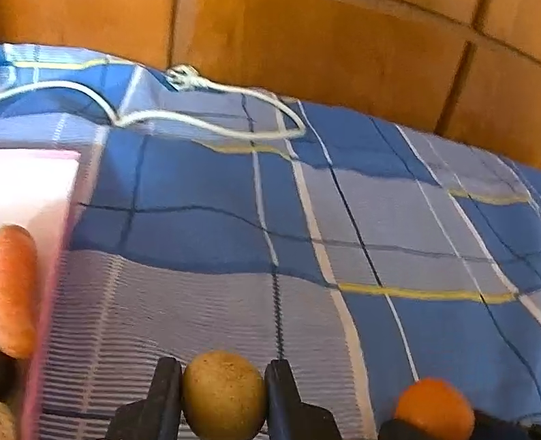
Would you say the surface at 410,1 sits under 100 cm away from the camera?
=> yes
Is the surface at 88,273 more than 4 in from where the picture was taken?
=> yes
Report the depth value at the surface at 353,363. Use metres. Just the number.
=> 0.214
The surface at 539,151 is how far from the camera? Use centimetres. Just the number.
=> 63.1
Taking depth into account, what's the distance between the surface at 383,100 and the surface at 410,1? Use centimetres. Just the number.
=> 14.6
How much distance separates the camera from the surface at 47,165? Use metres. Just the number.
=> 0.255
